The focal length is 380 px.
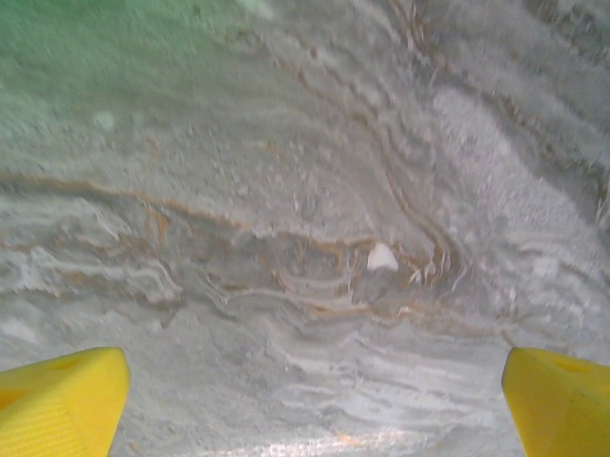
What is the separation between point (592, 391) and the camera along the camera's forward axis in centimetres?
6.7

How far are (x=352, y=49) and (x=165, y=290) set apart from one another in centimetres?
19.0

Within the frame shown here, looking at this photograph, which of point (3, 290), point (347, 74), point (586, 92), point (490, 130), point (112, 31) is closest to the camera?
point (3, 290)

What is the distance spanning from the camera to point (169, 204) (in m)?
0.21

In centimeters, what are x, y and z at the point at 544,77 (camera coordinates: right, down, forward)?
(18.2, -11.7, 28.6)

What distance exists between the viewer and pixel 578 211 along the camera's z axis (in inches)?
11.24

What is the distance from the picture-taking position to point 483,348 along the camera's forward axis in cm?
25.4

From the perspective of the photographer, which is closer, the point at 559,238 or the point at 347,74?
the point at 347,74

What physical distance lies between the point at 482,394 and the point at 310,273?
147 mm

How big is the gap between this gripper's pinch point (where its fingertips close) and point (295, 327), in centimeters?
13.0

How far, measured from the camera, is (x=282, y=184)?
0.23 m

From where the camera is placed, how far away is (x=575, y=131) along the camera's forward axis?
29.1cm

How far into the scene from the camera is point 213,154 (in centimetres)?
21.6

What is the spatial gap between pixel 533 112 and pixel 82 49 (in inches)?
11.97

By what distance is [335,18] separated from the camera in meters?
0.24

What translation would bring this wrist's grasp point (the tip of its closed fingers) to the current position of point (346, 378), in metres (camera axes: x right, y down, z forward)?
(0.021, 0.056, 0.134)

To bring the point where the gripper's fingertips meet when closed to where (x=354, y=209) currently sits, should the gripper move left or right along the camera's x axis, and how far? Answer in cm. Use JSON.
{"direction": "right", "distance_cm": 2.7}

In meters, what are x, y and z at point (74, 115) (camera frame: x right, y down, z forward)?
(-0.125, -0.061, 0.197)

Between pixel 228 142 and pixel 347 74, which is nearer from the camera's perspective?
pixel 228 142

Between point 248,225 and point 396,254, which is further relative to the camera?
point 396,254

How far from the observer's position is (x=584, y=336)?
279mm

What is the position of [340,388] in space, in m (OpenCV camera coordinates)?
(0.019, 0.097, 0.225)

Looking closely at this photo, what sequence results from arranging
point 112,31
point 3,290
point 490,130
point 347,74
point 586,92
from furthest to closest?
point 586,92, point 490,130, point 347,74, point 112,31, point 3,290

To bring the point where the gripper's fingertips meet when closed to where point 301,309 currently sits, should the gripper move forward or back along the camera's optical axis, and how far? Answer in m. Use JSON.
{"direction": "forward", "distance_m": 0.130}

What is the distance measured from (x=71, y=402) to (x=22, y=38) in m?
0.21

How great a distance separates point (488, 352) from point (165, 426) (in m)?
0.21

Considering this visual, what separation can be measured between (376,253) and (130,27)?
0.642ft
